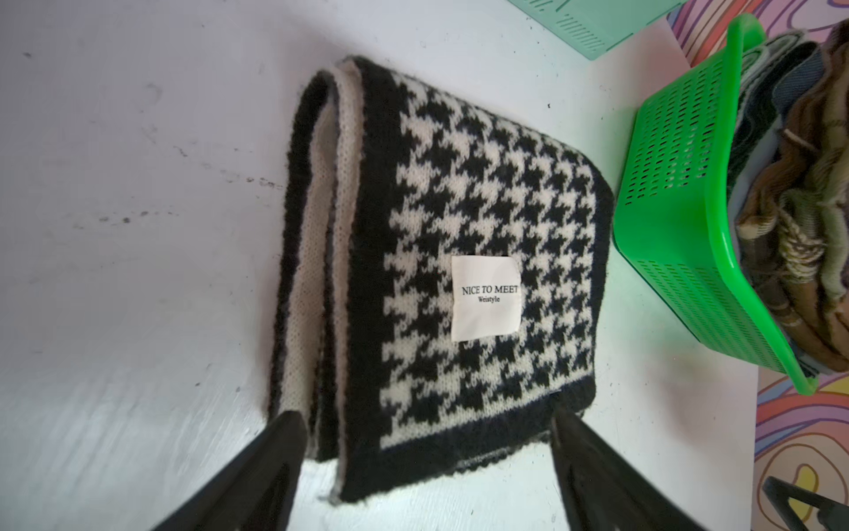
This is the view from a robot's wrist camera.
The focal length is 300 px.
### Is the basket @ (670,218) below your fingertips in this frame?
No

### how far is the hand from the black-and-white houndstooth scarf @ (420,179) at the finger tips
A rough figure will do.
About 101 millimeters

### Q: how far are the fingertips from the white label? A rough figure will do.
About 94 millimeters

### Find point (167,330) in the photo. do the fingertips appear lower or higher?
Lower

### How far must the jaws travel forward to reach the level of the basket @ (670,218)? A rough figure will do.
About 180 millimeters

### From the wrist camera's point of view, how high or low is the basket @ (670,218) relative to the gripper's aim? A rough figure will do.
4 millimeters up

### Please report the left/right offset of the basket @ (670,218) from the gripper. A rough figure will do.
211 millimeters right

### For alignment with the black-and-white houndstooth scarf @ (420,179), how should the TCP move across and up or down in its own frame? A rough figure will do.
2 millimeters left, 56 millimeters up

